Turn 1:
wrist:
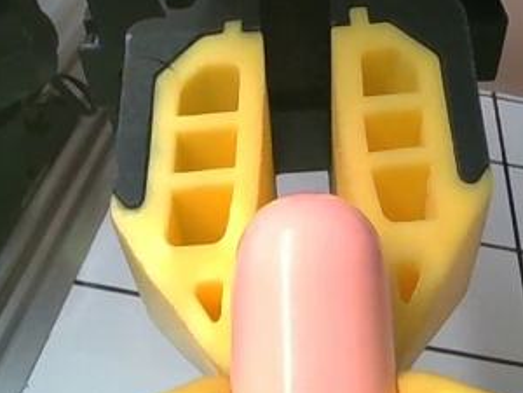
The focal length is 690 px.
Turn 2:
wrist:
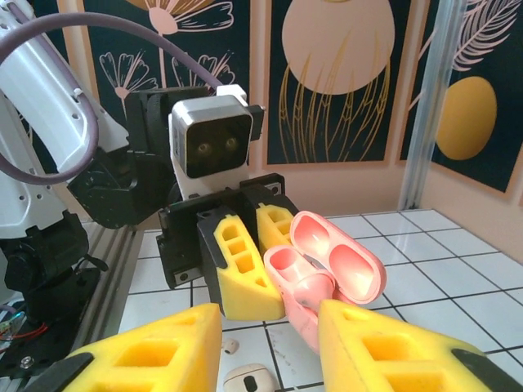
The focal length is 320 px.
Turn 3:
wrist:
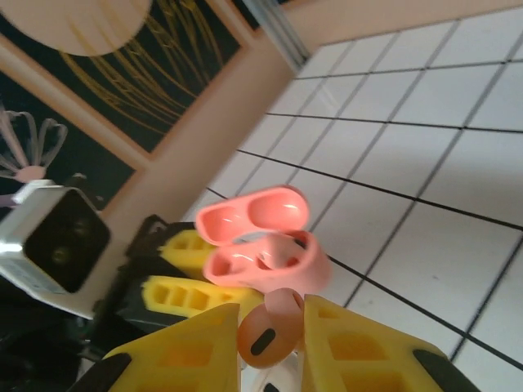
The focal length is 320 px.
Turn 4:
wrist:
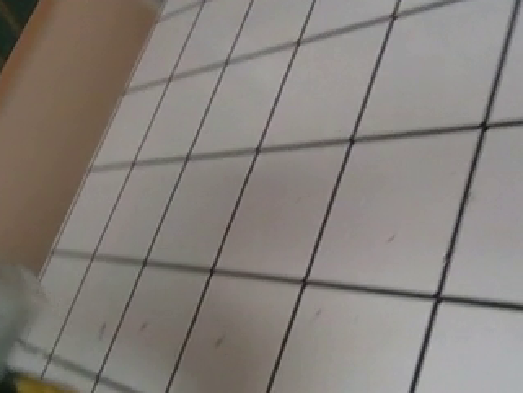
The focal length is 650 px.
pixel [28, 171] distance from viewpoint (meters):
0.778
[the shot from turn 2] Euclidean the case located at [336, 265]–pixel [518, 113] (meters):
0.651
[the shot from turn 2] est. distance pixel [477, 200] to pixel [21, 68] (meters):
0.796
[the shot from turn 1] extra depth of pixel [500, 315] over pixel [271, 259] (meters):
0.370
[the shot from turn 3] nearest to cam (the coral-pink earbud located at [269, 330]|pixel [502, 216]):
coral-pink earbud located at [269, 330]
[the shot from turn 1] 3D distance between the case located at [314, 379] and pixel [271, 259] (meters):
0.016
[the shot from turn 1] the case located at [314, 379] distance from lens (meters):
0.081
